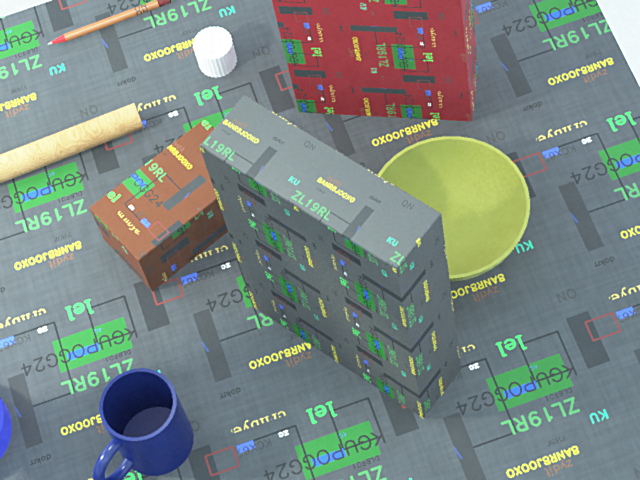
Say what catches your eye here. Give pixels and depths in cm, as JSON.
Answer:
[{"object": "pen", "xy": [111, 20], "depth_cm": 183.1}, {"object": "mug", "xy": [140, 416], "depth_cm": 163.1}]

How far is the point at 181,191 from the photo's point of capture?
65.55 inches

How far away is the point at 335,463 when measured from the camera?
1.59 m

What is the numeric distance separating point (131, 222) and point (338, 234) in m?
0.33

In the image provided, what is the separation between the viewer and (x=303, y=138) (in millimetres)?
1416

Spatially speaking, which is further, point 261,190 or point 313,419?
point 313,419

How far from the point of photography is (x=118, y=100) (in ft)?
5.89

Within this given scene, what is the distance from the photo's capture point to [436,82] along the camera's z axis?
1.68 meters

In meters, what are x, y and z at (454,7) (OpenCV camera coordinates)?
(0.113, -0.196, 1.576)

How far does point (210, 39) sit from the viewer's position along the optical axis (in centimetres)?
177.6

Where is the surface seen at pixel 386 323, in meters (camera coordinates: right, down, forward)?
(0.052, 0.065, 1.467)

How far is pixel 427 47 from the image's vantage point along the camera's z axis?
1636mm

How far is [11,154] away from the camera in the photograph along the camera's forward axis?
5.739ft

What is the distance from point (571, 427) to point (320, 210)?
1.122 ft

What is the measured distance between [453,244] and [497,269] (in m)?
0.05

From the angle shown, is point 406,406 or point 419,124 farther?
point 419,124

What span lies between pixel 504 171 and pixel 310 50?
0.20 metres

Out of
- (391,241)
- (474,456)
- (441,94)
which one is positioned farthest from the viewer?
(441,94)
